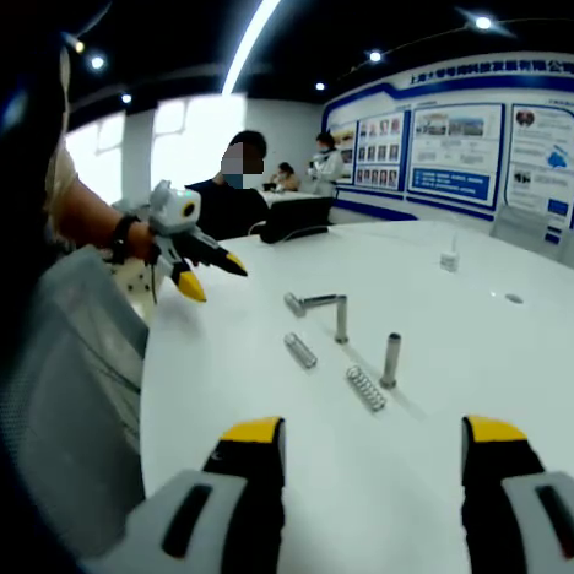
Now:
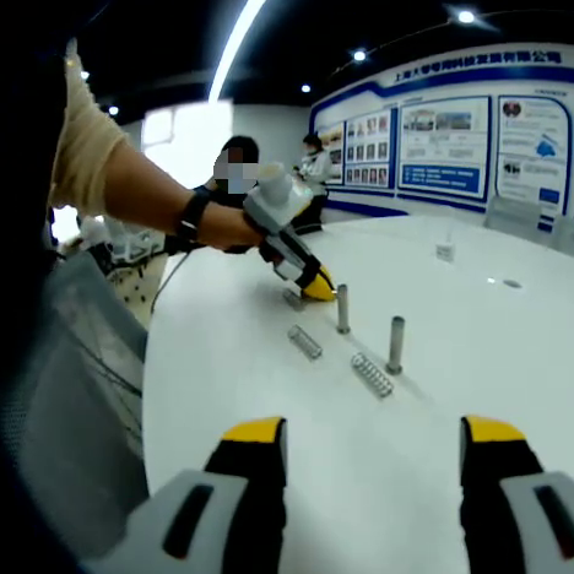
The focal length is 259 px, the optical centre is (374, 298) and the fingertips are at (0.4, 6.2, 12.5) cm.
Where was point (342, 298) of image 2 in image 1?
[341, 308]
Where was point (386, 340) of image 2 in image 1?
[382, 355]
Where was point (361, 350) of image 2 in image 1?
[357, 362]
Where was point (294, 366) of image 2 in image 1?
[290, 374]
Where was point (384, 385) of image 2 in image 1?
[377, 400]
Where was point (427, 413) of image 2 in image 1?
[421, 426]
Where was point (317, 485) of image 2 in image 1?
[312, 489]
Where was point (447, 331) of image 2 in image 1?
[444, 346]
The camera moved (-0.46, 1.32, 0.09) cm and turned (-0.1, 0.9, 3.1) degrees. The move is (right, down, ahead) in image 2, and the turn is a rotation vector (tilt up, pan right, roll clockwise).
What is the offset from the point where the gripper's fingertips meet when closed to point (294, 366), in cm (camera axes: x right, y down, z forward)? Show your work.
Match in image 1: (290, 374)
Lens distortion: too large to triangulate
Depth by eye: about 24.4 cm
Right of the camera: about -7.9 cm
Down from the camera: about 6.8 cm
Offset = (right, down, depth) - fingertips = (-7.9, 6.8, 24.4) - (0.4, 6.2, 12.5) = (-8.3, 0.6, 11.9) cm
Between the fingers? no
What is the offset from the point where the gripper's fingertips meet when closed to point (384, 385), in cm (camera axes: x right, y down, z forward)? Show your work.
Match in image 1: (377, 400)
Lens distortion: too large to triangulate
Depth by eye: about 21.7 cm
Right of the camera: about 0.9 cm
Down from the camera: about 7.6 cm
Offset = (right, down, depth) - fingertips = (0.9, 7.6, 21.7) - (0.4, 6.2, 12.5) = (0.5, 1.4, 9.2) cm
Between the fingers? no
